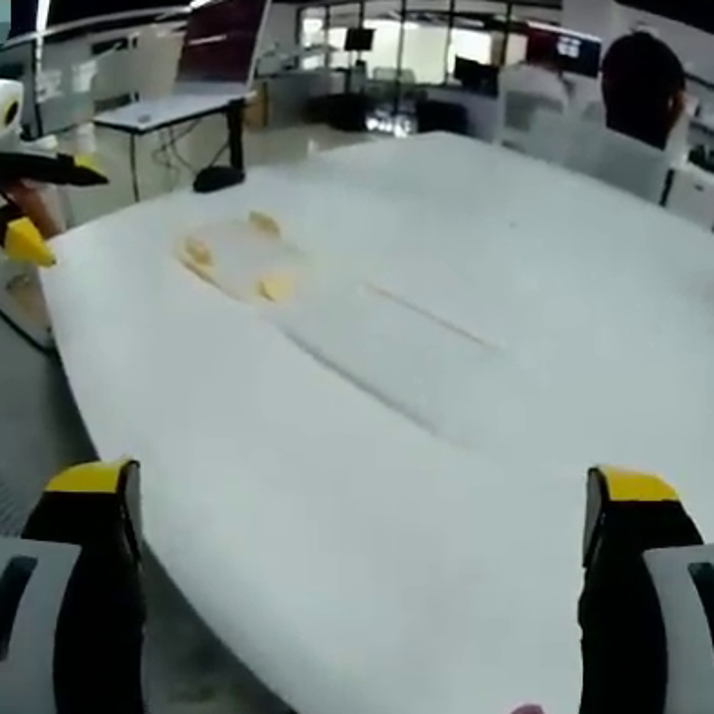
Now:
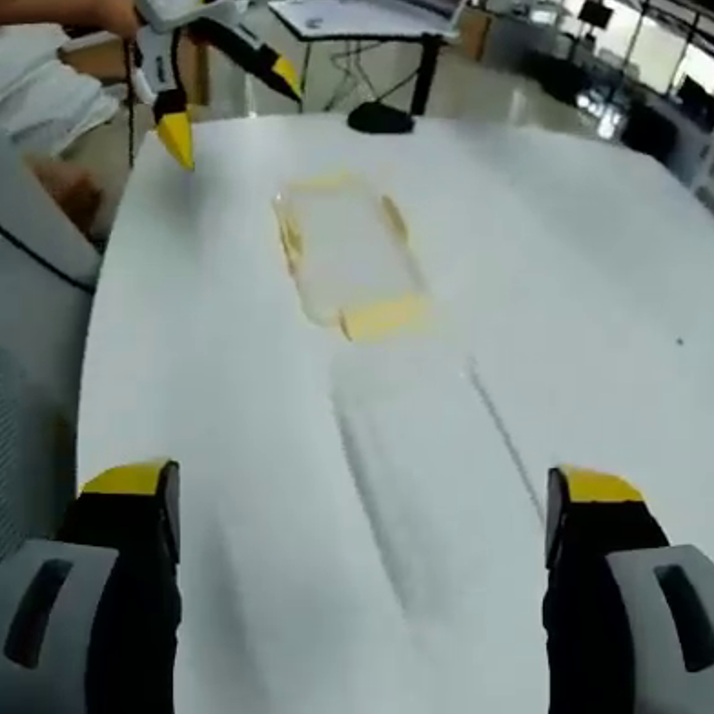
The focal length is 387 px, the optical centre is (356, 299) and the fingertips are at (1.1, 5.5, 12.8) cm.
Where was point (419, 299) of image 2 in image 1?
[310, 263]
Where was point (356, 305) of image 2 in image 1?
[269, 278]
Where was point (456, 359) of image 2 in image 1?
[356, 284]
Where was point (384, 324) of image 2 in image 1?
[297, 284]
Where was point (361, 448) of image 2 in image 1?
[324, 352]
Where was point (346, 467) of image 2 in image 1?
[323, 366]
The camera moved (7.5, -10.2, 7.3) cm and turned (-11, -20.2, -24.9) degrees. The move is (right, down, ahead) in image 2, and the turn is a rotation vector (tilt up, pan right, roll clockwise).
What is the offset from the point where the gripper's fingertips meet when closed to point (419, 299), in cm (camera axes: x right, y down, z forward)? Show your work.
Same point in image 1: (310, 263)
Lens distortion: small
Corrected for the turn = (310, 263) rotated by (11, 20.2, 24.9) degrees = (483, 199)
Shift in y = 199 - 299 = -100 px
Pixels from centre = 199 - 299 = -100 px
Depth = (focal length · move down - pixels from centre · move ahead) / shift = (387 · (-10.2) - (-100) · 7.3) / (-100) = (-3947.4 - (-730)) / (-100) = -3217.4 / (-100) = 32.2 cm
Right of the camera = (x - centre x) · depth / focal length = (419 - 356) · 32.2 / 387 = 5.2 cm
Down from the camera = (y - centre y) · depth / focal length = (299 - 299) · 32.2 / 387 = 0.0 cm
From the fingertips = (right, down, depth) - fingertips = (5.2, 0.0, 32.2) - (1.1, 5.5, 12.8) = (4.1, -5.5, 19.4) cm
Would the fingertips close on that exact spot? no
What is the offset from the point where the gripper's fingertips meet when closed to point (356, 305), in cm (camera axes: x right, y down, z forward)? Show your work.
Same point in image 1: (269, 278)
Lens distortion: small
Corrected for the turn = (269, 278) rotated by (11, 20.2, 24.9) degrees = (437, 198)
Shift in y = 198 - 305 = -107 px
Pixels from centre = 198 - 299 = -101 px
Depth = (focal length · move down - pixels from centre · move ahead) / shift = (387 · (-10.2) - (-101) · 7.3) / (-107) = (-3947.4 - (-737.3)) / (-107) = -3210.1 / (-107) = 30.0 cm
Right of the camera = (x - centre x) · depth / focal length = (356 - 356) · 30.0 / 387 = 0.0 cm
Down from the camera = (y - centre y) · depth / focal length = (305 - 299) · 30.0 / 387 = 0.5 cm
From the fingertips = (right, down, depth) - fingertips = (0.0, 0.5, 30.0) - (1.1, 5.5, 12.8) = (-1.1, -5.0, 17.2) cm
Would the fingertips close on that exact spot? no
